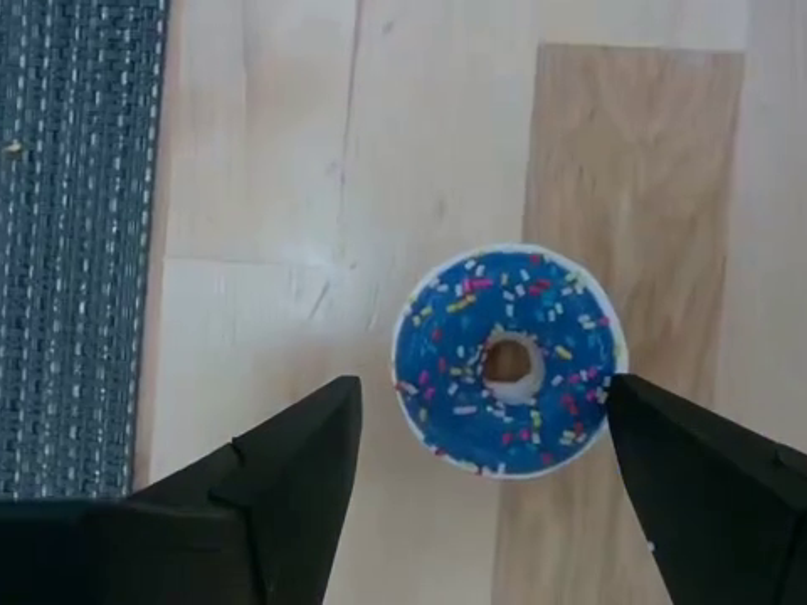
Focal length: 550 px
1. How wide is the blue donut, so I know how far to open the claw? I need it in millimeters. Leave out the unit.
47
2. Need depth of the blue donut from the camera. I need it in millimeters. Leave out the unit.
110
